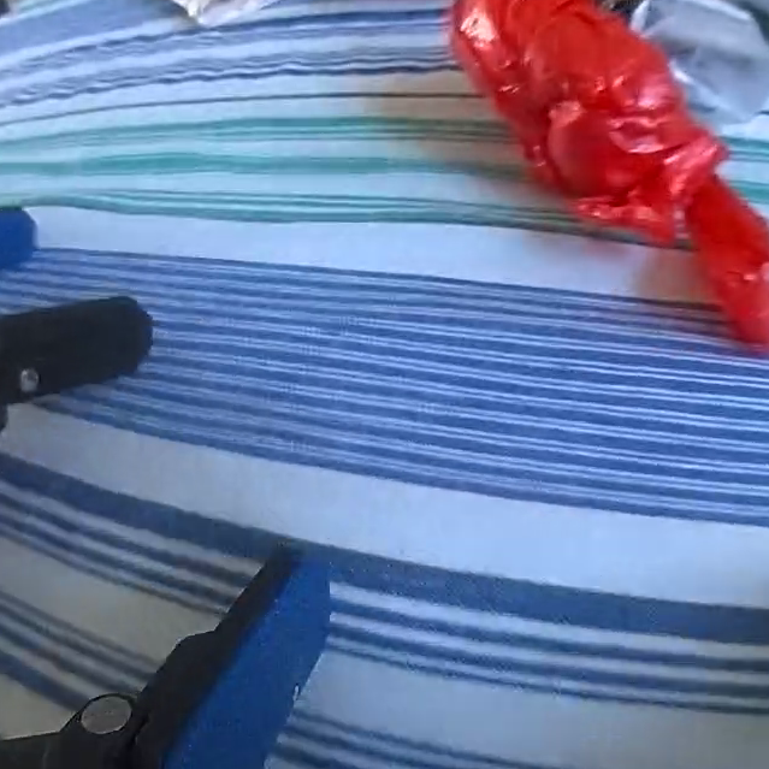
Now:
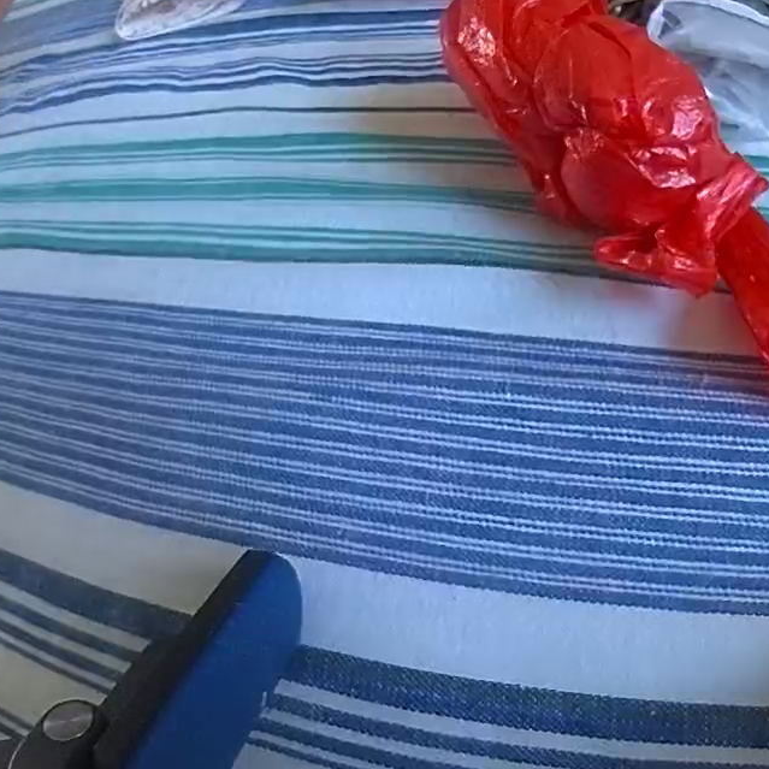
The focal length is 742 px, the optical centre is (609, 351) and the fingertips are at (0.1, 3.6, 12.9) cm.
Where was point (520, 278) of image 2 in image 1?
[510, 236]
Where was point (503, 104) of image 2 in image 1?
[498, 82]
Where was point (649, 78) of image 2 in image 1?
[621, 58]
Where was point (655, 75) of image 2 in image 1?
[627, 55]
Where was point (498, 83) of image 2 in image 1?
[494, 64]
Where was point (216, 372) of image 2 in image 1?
[238, 312]
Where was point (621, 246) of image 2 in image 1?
[596, 203]
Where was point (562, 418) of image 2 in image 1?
[540, 351]
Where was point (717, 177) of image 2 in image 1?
[683, 145]
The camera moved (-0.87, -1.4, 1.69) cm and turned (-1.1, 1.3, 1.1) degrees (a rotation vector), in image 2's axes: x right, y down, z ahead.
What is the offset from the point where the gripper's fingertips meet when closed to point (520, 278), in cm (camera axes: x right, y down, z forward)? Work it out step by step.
Same point in image 1: (510, 236)
Lens distortion: small
Corrected for the turn = (510, 236) rotated by (1.1, -1.3, -1.1) degrees = (490, 223)
Parallax in y = 223 − 278 = -55 px
Pixels from centre = 223 − 351 = -128 px
Depth = (focal length × move down − pixels from centre × move ahead) ÷ parallax = (742 × (-1.4) − (-128) × 1.69) ÷ (-55) = (-1038.8 − (-216.32)) ÷ (-55) = -822.48 ÷ (-55) = 15.0 cm
Right of the camera = (x − centre x) × depth ÷ focal length = (520 − 609) × 15.0 ÷ 742 = -1.8 cm
Down from the camera = (y − centre y) × depth ÷ focal length = (278 − 351) × 15.0 ÷ 742 = -1.5 cm
Offset = (right, down, depth) − fingertips = (-1.8, -1.5, 15.0) − (0.1, 3.6, 12.9) = (-1.9, -5.1, 2.1) cm
Between the fingers? no
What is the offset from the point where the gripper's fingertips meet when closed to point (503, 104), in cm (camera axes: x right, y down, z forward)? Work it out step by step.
Same point in image 1: (498, 82)
Lens distortion: too large to triangulate
Depth ≈ 13.8 cm
Right of the camera ≈ -2.1 cm
Down from the camera ≈ -4.8 cm
Offset = (right, down, depth) − fingertips = (-2.1, -4.8, 13.8) − (0.1, 3.6, 12.9) = (-2.2, -8.4, 0.9) cm
Between the fingers? no
